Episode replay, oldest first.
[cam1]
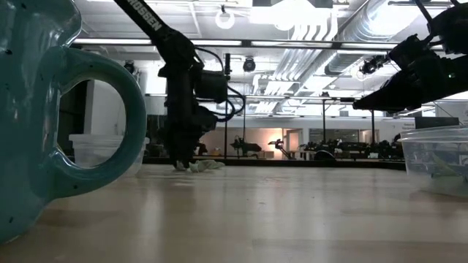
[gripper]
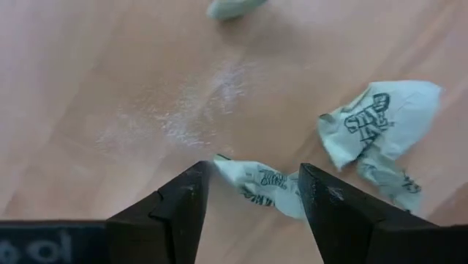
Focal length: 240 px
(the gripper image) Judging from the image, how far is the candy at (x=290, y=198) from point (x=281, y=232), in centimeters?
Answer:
2.8 cm.
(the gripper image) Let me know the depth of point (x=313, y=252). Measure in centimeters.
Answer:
12.7 cm.
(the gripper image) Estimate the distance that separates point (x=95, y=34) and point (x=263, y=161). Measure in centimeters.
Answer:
8.3 cm.
